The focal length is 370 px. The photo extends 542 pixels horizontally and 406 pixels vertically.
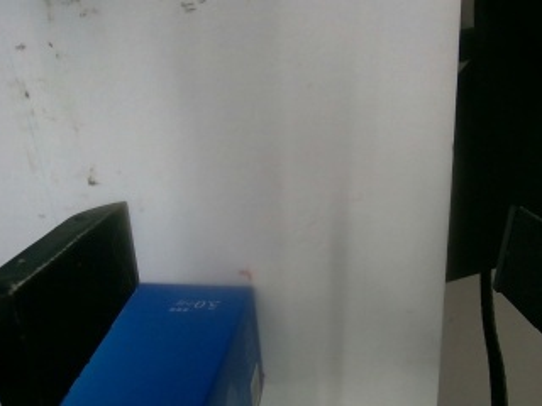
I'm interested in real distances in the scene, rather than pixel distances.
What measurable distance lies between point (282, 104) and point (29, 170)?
0.667 ft

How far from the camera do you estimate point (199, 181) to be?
266 millimetres

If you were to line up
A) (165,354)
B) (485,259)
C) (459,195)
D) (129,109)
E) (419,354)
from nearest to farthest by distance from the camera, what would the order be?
(165,354) < (129,109) < (419,354) < (459,195) < (485,259)

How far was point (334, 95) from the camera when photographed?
233mm

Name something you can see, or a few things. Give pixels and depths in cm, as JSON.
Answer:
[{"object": "carton", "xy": [173, 347], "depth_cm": 22.1}]

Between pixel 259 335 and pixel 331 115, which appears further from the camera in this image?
pixel 259 335

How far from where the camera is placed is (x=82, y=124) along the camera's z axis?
268mm

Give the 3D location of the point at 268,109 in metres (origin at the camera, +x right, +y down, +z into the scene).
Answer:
(-0.002, -0.062, 0.243)

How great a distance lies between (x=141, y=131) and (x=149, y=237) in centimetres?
8.2

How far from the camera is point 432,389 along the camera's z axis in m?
0.287

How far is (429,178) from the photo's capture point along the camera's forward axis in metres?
0.239

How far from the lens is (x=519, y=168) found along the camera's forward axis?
0.307m

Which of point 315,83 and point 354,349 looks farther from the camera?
point 354,349

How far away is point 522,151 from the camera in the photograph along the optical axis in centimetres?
30.3

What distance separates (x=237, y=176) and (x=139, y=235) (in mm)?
95

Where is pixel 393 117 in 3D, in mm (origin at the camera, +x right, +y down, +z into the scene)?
(78, -54, 231)

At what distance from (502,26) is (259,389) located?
13.83 inches

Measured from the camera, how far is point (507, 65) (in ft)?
0.963
